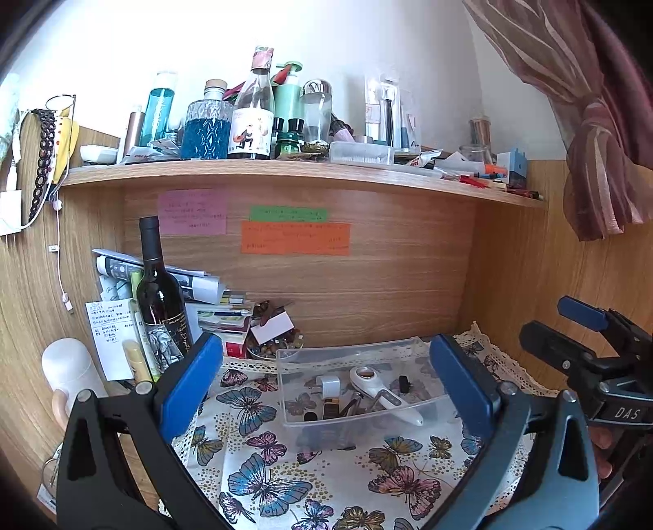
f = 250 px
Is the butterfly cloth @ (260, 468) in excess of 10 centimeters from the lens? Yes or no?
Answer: yes
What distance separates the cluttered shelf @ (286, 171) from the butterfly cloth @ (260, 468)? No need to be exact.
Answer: I get 35 centimeters.
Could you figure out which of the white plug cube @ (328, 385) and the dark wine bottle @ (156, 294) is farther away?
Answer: I'd go with the white plug cube.
